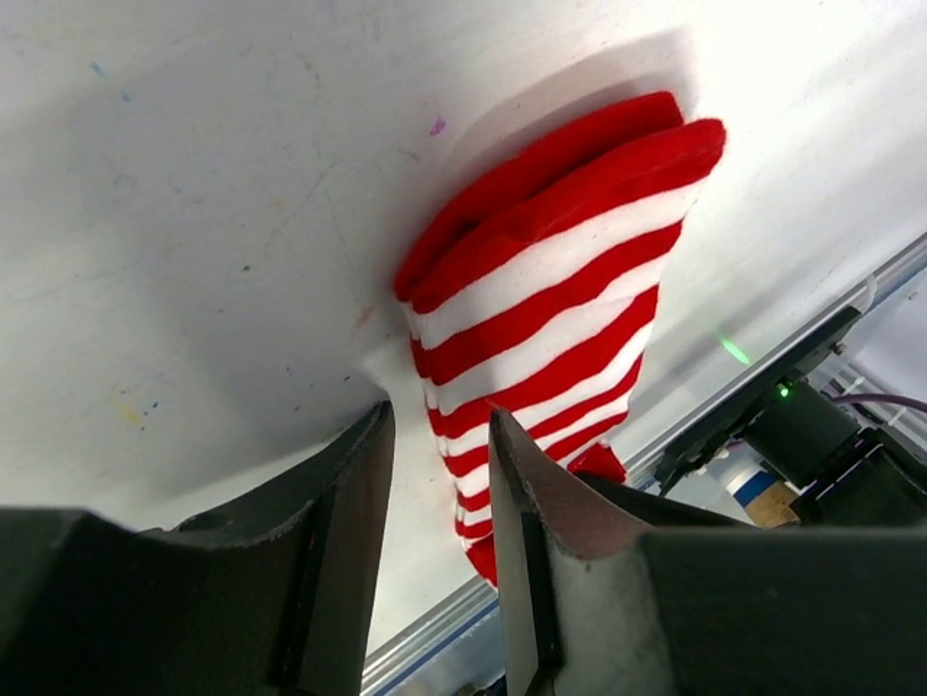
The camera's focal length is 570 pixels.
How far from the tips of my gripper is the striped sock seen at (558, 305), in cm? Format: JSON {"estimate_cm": 4.3}
